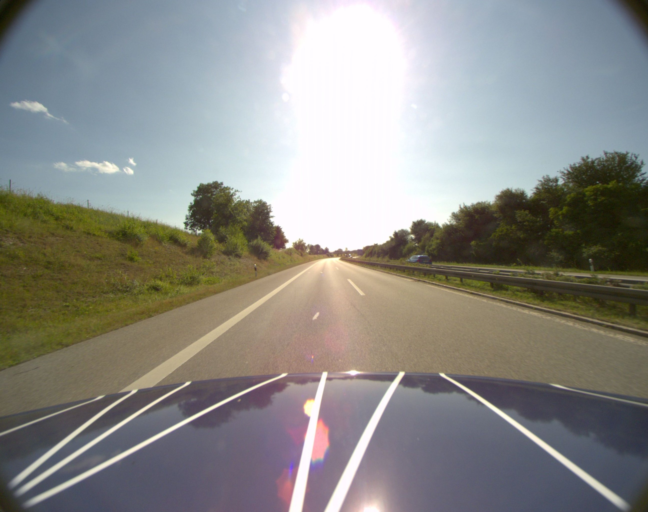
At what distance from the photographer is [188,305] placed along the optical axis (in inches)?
311

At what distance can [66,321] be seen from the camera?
277 inches

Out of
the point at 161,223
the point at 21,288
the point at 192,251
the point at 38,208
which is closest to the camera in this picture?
the point at 21,288

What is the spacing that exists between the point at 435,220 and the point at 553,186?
37.2 meters

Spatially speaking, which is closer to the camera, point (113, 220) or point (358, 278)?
point (358, 278)

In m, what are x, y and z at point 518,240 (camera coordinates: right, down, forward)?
(22.85, -2.10, 26.90)

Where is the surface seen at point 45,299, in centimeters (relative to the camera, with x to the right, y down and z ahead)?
(-919, 136, 747)

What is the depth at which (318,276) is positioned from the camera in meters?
18.4

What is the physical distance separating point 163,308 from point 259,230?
42.2 meters

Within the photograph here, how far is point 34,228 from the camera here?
34.4 feet

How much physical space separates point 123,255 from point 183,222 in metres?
34.4

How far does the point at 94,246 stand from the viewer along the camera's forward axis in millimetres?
12050

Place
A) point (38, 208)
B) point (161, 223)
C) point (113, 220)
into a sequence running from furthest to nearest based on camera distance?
1. point (161, 223)
2. point (113, 220)
3. point (38, 208)

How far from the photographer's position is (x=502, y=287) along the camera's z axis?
843cm

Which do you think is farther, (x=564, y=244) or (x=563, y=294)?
(x=564, y=244)

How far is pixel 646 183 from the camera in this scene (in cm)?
1819

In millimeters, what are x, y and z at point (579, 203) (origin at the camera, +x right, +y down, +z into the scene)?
(23566, -5097, 21060)

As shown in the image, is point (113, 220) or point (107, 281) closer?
point (107, 281)

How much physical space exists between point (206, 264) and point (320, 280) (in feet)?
31.5

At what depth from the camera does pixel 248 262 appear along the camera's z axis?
95.1 ft

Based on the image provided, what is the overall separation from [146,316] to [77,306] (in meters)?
3.84

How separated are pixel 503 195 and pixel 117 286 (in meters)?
40.8

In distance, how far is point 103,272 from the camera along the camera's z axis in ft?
34.3
